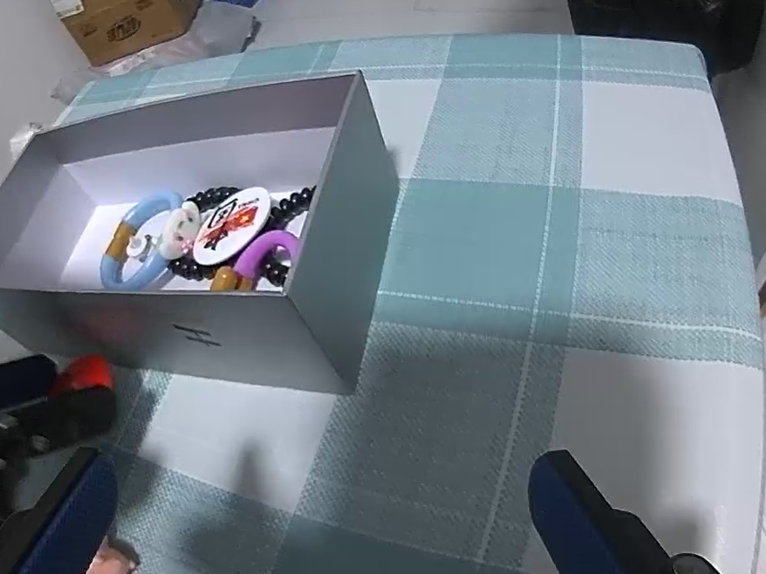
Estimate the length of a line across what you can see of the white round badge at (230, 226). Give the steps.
Real span ≈ 4.2 cm
Edge pixels: (196, 261), (266, 191)
Apparent span = √((266 - 196)² + (261 - 191)²) = 99 px
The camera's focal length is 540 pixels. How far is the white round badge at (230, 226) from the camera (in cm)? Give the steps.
Depth = focal length × real span / apparent span = 540 × 4.2 / 99 = 22.9 cm
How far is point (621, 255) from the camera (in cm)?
17.6
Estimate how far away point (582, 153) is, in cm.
20.6
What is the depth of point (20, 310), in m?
0.195
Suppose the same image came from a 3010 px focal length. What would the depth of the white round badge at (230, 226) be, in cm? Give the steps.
Depth = focal length × real span / apparent span = 3010 × 4.2 / 99 = 127.7 cm
